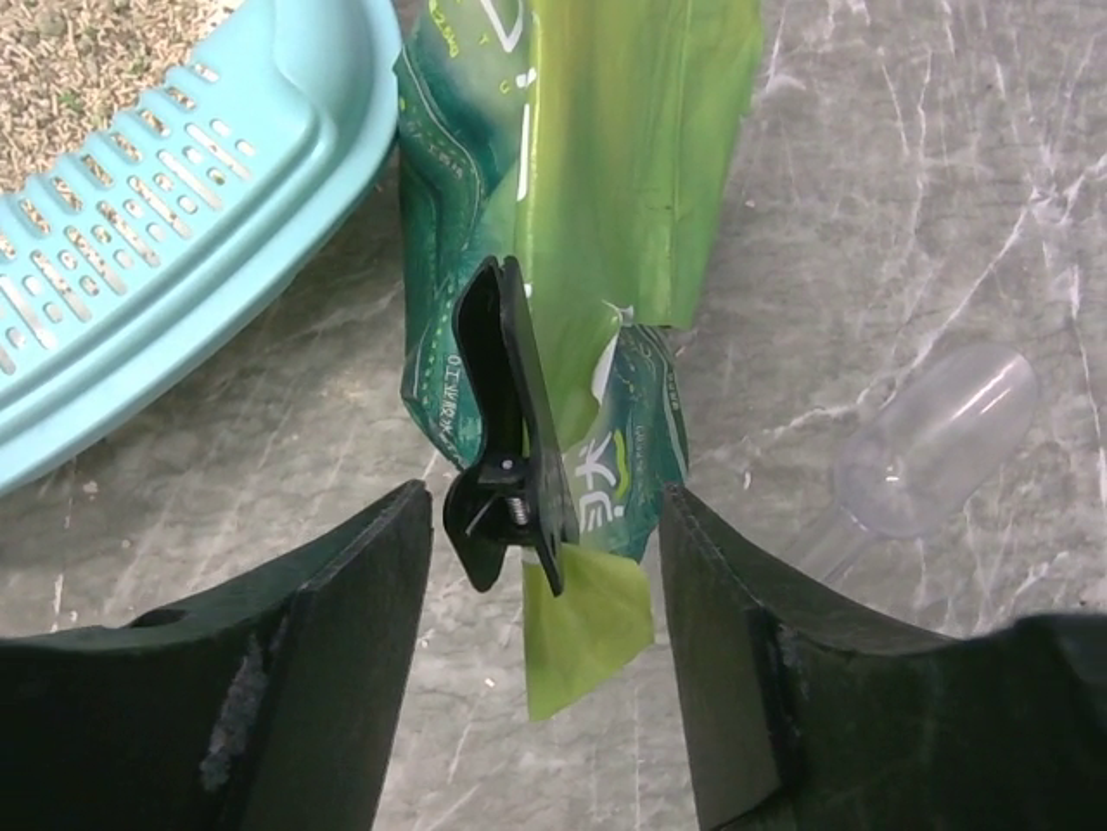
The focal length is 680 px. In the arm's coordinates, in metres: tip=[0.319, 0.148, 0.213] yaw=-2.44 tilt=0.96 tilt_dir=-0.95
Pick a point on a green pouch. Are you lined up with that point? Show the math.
Green pouch: pixel (571, 125)
Spot straight below the gripper: (542, 496)
Error right in the image ≈ 0.007 m
Error up in the image ≈ 0.089 m
Image right, in the arm's axes = (cos(yaw), sin(yaw)) = (cos(-2.44), sin(-2.44)) = (-0.764, -0.645)
Image up, in the arm's axes = (-sin(yaw), cos(yaw)) = (0.645, -0.764)
Move = error right × image right + error up × image up = 0.007 × (-0.764, -0.645) + 0.089 × (0.645, -0.764) = (0.052, -0.073) m
Target = tip + move = (0.319, 0.148) + (0.052, -0.073) = (0.371, 0.075) m
Distance to move = √(0.052² + (-0.073)²) = 0.090 m
Lined up (within 0.02 m)? 0.090 ≥ 0.02, so no
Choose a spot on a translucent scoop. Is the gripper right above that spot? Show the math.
Translucent scoop: pixel (908, 468)
Spot straight below the gripper: (542, 496)
Error right in the image ≈ 0.219 m
Error up in the image ≈ 0.006 m
Image right, in the arm's axes = (cos(yaw), sin(yaw)) = (cos(-2.44), sin(-2.44)) = (-0.764, -0.645)
Image up, in the arm's axes = (-sin(yaw), cos(yaw)) = (0.645, -0.764)
Move = error right × image right + error up × image up = 0.219 × (-0.764, -0.645) + 0.006 × (0.645, -0.764) = (-0.163, -0.146) m
Target = tip + move = (0.319, 0.148) + (-0.163, -0.146) = (0.156, 0.002) m
Distance to move = √((-0.163)² + (-0.146)²) = 0.219 m
Lined up (within 0.02 m)? 0.219 ≥ 0.02, so no
